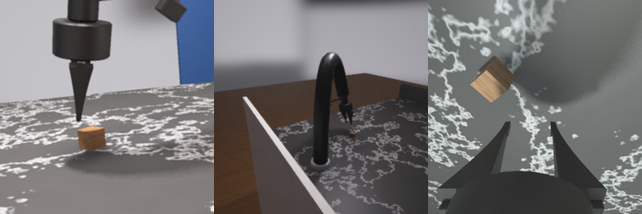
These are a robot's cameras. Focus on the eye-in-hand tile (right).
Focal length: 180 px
| gripper translation to the cube | Left: 4.1cm / up: 3.1cm / forward: 3.7cm. |
